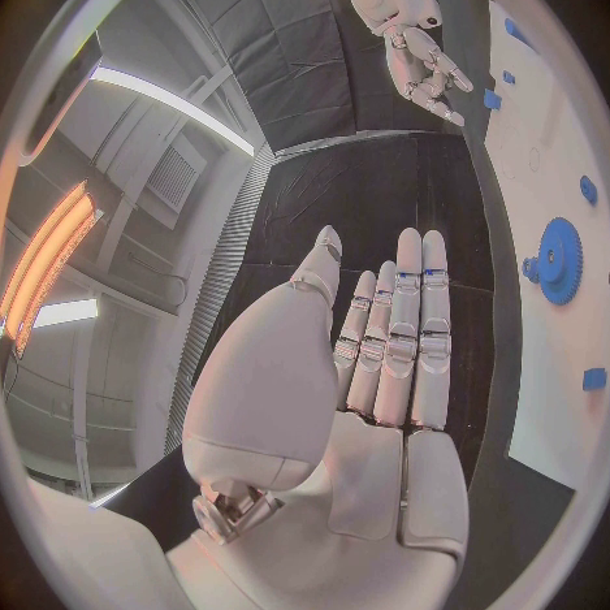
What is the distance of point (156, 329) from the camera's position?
1.302m

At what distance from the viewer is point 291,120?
0.966 meters

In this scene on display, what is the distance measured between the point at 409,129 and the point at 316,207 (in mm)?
769

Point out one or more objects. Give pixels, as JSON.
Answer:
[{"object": "orange-glowing strip lamp", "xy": [46, 260]}]

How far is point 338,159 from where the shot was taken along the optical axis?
973 mm

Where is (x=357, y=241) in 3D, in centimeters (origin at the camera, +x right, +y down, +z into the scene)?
(23.7, -23.4, 76.7)

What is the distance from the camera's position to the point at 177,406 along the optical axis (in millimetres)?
1126

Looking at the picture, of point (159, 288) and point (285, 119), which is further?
point (159, 288)

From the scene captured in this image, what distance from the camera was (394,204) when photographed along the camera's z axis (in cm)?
71.4

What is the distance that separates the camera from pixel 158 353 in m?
1.281

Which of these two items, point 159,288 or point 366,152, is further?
point 159,288

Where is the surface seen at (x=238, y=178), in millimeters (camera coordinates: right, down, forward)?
(-698, -1058, 1604)

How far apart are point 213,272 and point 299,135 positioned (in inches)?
42.45

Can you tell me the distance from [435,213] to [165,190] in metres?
2.244

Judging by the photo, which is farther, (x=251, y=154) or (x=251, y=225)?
(x=251, y=154)

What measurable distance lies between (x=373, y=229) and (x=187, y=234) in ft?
5.878

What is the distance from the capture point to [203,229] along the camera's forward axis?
1583 millimetres

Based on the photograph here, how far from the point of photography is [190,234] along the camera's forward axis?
1.575m
